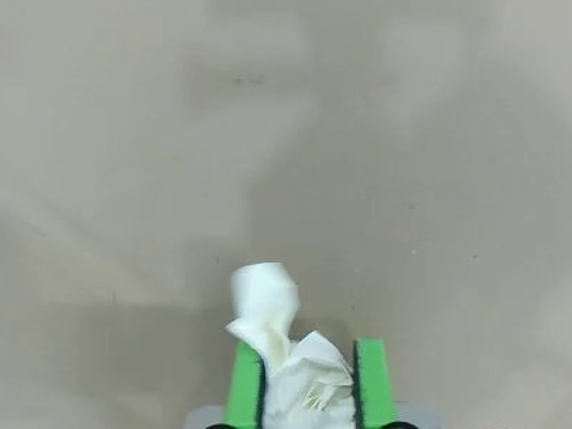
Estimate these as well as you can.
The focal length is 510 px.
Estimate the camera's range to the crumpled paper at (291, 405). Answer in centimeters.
Close to 14 cm.

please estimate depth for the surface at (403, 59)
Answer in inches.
About 5 in from the camera.

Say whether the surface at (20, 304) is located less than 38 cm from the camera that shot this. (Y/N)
Y

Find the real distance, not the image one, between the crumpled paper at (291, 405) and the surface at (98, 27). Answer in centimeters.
Roughly 12 cm.

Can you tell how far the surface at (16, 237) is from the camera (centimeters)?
It's 16 cm away.

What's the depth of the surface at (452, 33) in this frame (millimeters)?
I'd say 131 mm.

